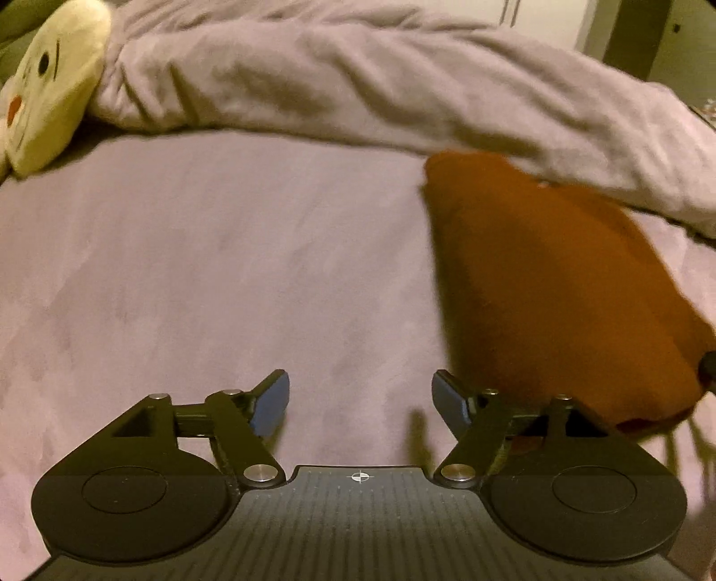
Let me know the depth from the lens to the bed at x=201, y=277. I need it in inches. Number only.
8.8
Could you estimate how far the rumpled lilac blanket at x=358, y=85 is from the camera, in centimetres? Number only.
31.1
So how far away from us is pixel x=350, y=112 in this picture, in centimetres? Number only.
32.5
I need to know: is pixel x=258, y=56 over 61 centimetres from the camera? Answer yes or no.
No
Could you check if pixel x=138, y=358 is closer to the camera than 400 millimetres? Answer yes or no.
Yes
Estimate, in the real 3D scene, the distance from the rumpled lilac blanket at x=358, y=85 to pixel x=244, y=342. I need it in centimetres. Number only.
29.0
